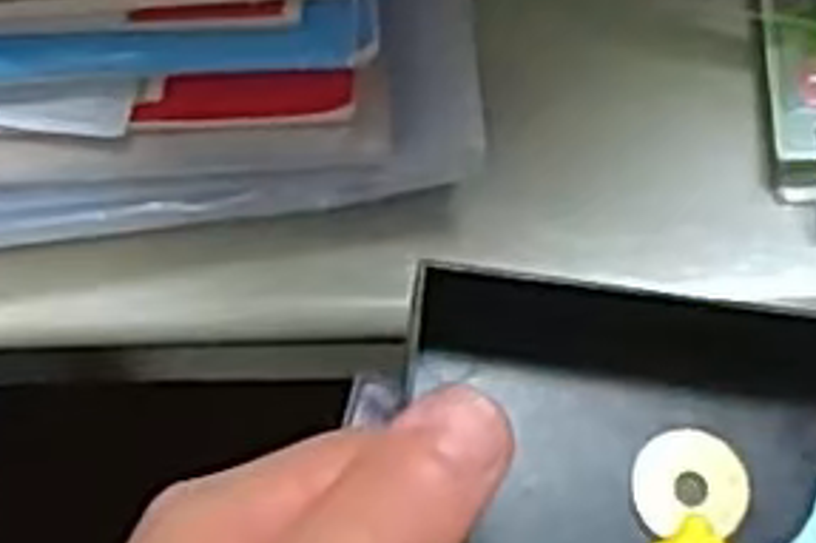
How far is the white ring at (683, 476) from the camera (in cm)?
29.9
